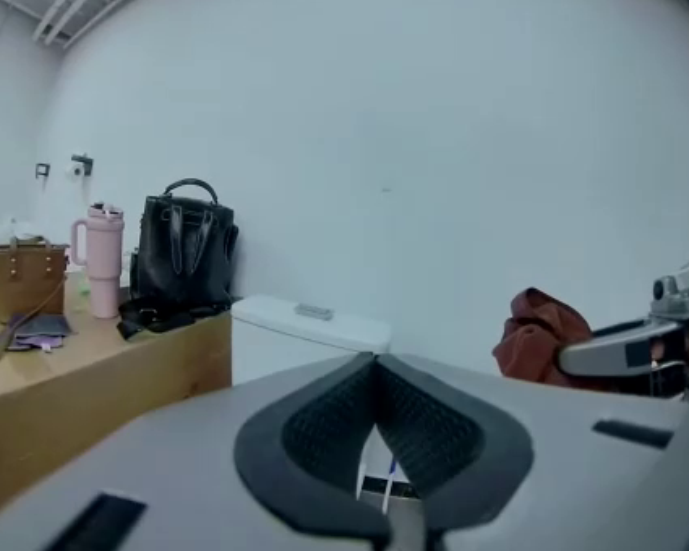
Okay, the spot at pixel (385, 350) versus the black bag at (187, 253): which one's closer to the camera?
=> The spot at pixel (385, 350).
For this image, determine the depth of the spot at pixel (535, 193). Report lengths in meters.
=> 0.530m.
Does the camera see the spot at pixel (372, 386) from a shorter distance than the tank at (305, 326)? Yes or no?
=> Yes.
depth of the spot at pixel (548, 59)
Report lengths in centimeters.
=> 44.0cm.
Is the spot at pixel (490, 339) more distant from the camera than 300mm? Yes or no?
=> Yes.
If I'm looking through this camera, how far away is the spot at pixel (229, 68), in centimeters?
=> 70.2cm.
